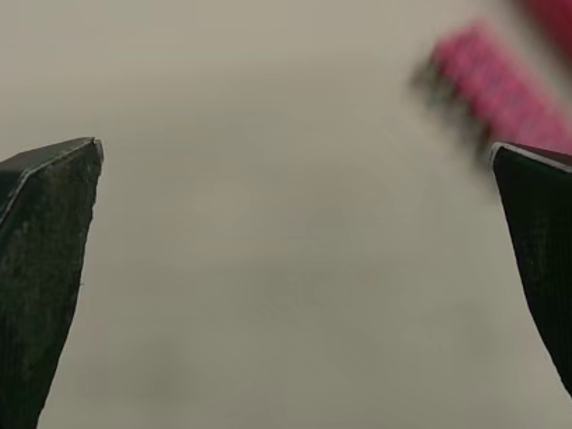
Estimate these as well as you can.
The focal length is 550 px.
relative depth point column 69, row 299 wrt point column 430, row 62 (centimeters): -8.7
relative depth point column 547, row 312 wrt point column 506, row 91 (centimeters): -7.4
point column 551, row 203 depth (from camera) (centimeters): 7.9
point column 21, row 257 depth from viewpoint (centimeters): 6.7
